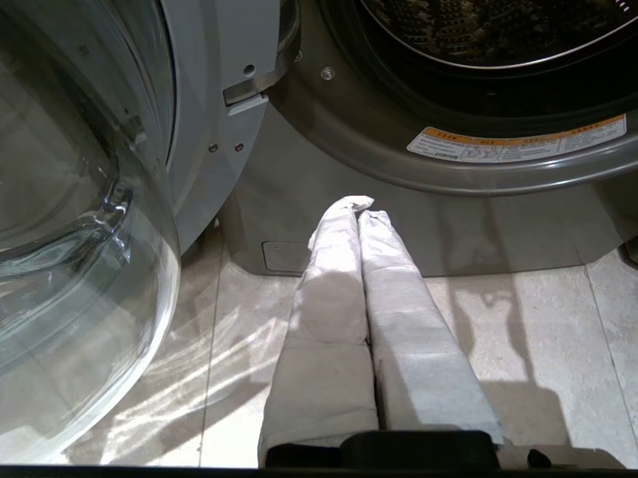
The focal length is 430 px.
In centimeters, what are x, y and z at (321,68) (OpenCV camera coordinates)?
(0.2, -15.7, 39.7)

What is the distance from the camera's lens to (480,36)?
480 millimetres

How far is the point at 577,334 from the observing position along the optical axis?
2.451ft

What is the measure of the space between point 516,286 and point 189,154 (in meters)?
0.671

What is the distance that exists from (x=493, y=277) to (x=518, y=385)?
0.191m

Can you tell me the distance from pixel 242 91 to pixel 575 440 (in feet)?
2.347

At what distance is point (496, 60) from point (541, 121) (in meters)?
0.092

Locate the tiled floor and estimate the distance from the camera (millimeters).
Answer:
[555,346], 737 millimeters

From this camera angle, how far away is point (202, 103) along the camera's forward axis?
27.9 cm

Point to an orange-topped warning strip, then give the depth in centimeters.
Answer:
(517,144), 49.8 centimeters

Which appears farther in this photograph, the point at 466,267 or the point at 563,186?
the point at 466,267

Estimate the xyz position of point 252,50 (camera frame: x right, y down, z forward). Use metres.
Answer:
(-0.042, -0.118, 0.271)

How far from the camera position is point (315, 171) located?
18.90 inches

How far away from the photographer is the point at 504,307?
2.514 feet

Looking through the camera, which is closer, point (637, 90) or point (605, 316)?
point (637, 90)

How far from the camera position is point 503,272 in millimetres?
779

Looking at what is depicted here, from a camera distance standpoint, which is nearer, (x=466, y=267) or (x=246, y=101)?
(x=246, y=101)

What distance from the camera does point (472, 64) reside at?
19.65 inches

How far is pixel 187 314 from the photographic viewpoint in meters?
0.735
